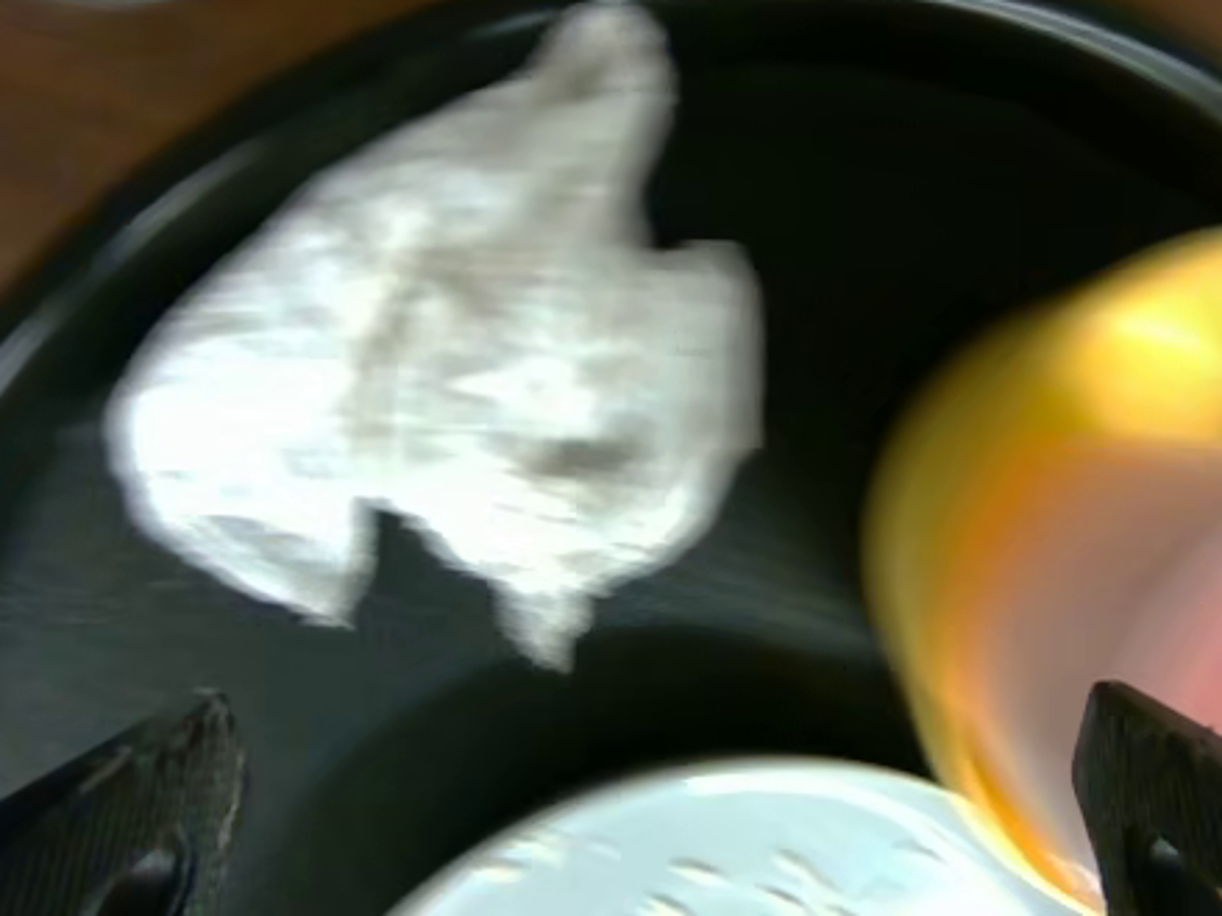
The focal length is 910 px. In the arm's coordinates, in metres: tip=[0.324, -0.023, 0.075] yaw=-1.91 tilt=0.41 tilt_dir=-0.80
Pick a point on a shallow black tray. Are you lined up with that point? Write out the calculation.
Shallow black tray: pixel (947, 137)
Going straight down, the gripper lands at: (583, 555)
Error right in the image ≈ 0.072 m
Error up in the image ≈ 0.083 m
Image right, in the arm's axes = (cos(yaw), sin(yaw)) = (cos(-1.91), sin(-1.91)) = (-0.333, -0.943)
Image up, in the arm's axes = (-sin(yaw), cos(yaw)) = (0.943, -0.333)
Move = error right × image right + error up × image up = 0.072 × (-0.333, -0.943) + 0.083 × (0.943, -0.333) = (0.054, -0.096) m
Goal = tip + move = (0.324, -0.023) + (0.054, -0.096) = (0.378, -0.119) m
Length of the move = √(0.054² + (-0.096)²) = 0.110 m
Lined up (within 0.02 m)? 0.110 ≥ 0.02, so no
